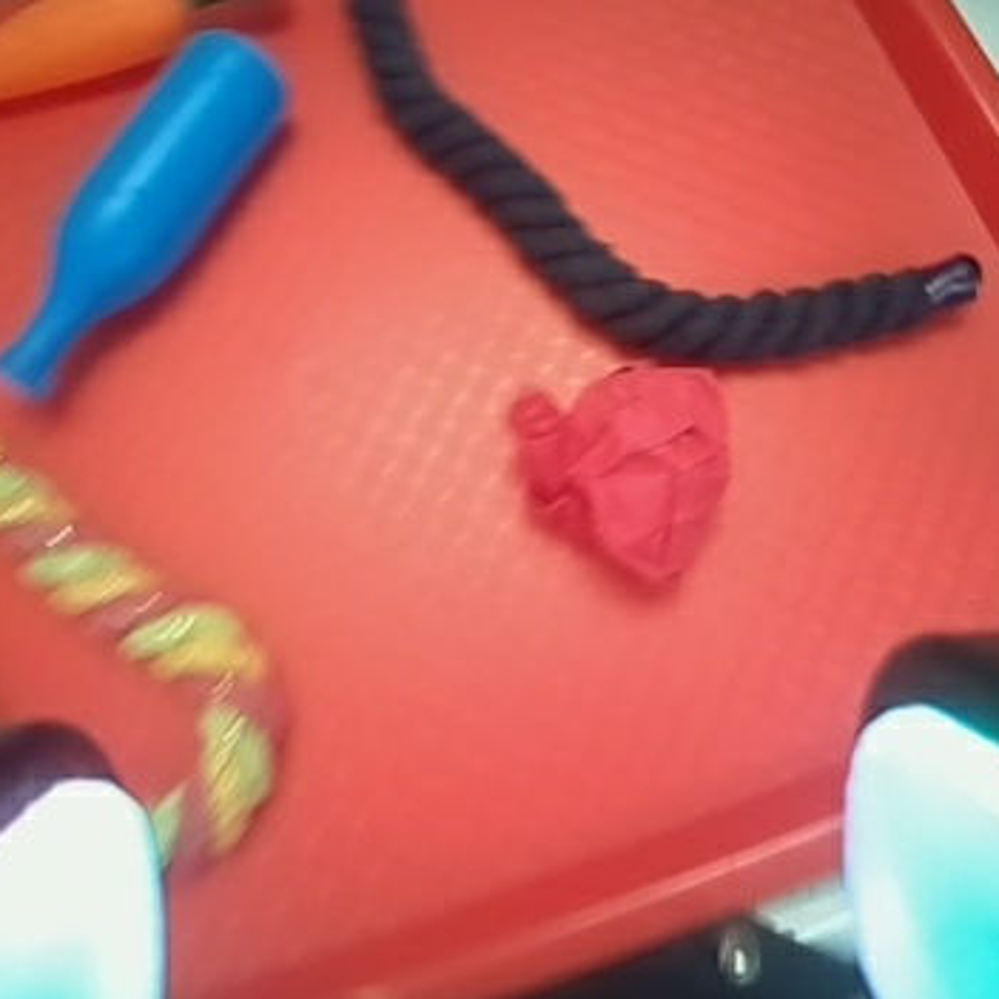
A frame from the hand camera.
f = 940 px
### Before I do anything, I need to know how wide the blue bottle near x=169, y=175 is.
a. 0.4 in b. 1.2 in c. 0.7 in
b. 1.2 in

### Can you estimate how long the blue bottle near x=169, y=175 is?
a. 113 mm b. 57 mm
a. 113 mm

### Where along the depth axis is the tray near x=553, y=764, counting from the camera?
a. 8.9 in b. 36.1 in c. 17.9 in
a. 8.9 in

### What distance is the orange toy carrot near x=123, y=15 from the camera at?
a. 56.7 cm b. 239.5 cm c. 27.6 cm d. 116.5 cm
c. 27.6 cm

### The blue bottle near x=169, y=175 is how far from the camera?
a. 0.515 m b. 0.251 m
b. 0.251 m

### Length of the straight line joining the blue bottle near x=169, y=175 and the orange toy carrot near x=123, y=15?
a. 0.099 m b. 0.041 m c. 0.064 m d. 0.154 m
c. 0.064 m

